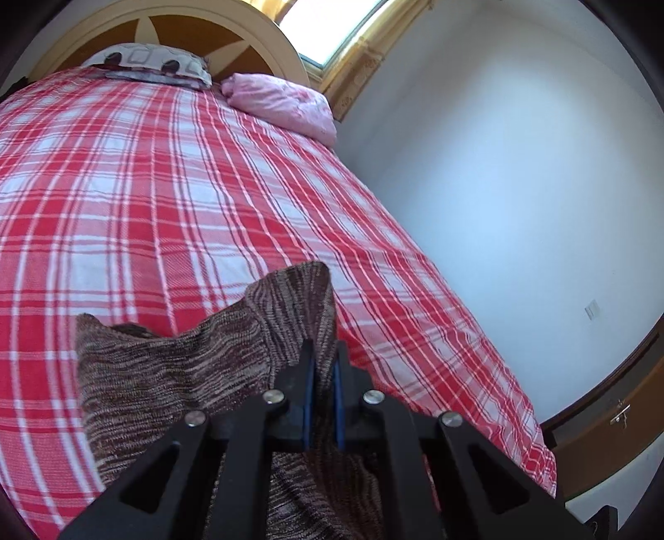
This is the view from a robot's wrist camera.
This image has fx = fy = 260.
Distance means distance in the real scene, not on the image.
the spot at <361, 226> / the spot at <218, 377> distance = 499 millimetres
the spot at <285, 112> / the spot at <150, 146> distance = 714 millimetres
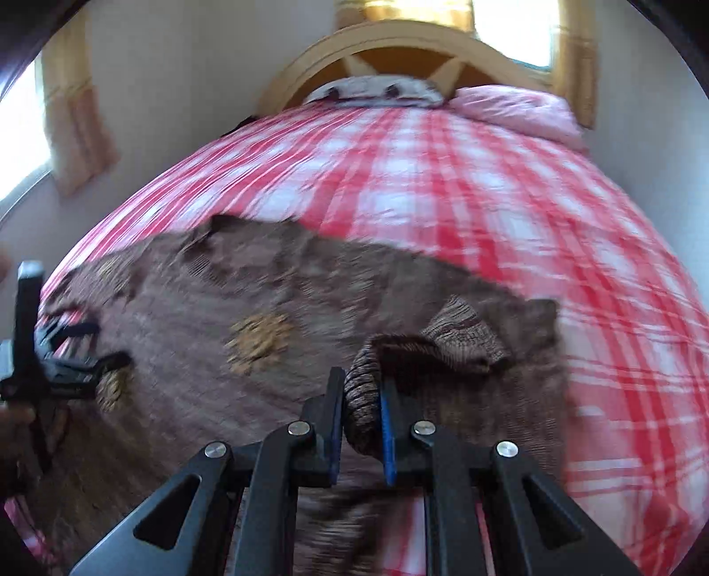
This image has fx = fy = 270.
the spot at <466, 262> / the spot at <318, 196> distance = 231 millimetres
the spot at <387, 188> / the spot at <527, 263> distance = 224 millimetres
